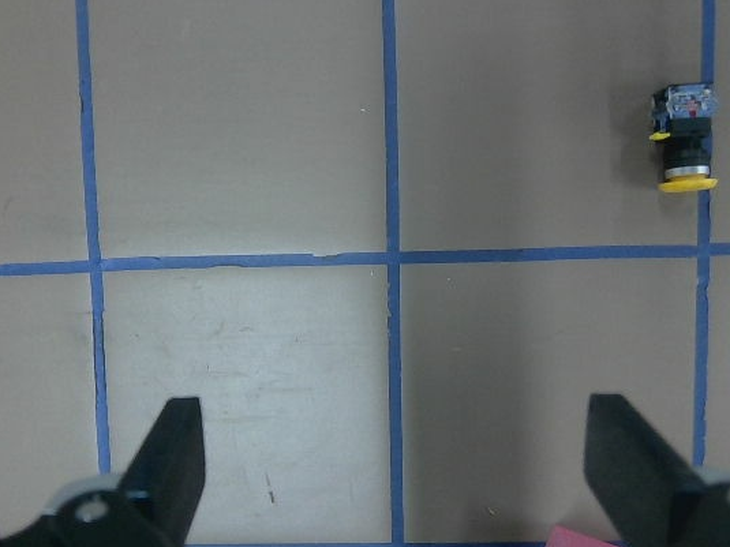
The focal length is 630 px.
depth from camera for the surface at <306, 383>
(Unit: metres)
Approx. 0.506 metres

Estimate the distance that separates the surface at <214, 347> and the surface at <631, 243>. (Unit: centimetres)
Approx. 33.6 centimetres

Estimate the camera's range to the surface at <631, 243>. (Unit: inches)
Approx. 19.6 inches

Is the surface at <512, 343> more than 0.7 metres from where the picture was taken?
No

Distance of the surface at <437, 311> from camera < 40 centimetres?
No

